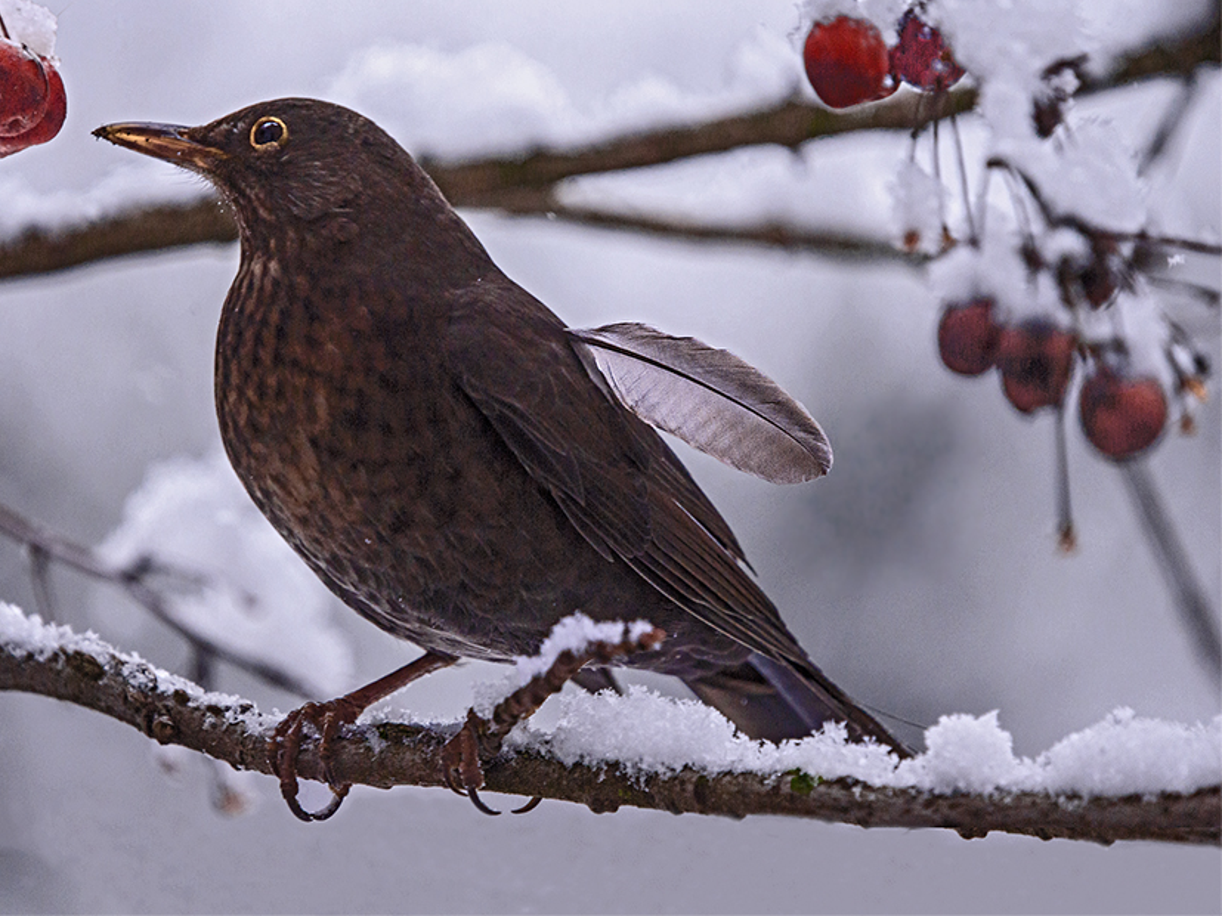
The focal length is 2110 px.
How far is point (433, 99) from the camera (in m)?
0.657
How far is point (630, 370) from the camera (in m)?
0.457
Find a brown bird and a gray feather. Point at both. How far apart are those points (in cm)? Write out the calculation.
Brown bird: pixel (479, 430), depth ≈ 50.5 cm
Gray feather: pixel (708, 399), depth ≈ 43.7 cm
Difference across the image ≈ 5.0 cm
Depth difference = 50.5 - 43.7 = 6.8 cm
Total distance = sqrt(difference across the image^2 + depth difference^2) = sqrt(5.0^2 + 6.8^2) = 8.4 cm
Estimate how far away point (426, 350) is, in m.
0.499
